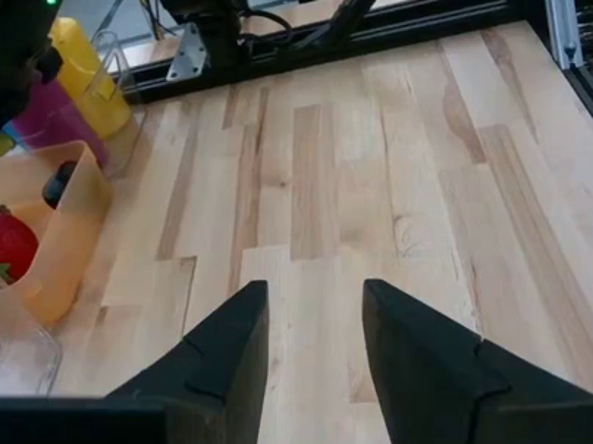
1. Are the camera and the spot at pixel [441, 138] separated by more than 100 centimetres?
no
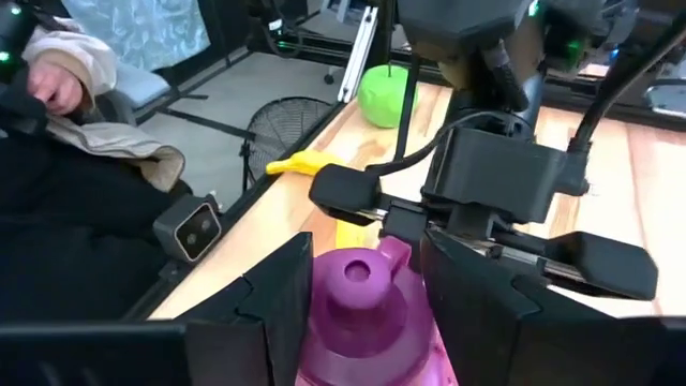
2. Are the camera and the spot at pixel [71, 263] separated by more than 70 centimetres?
no
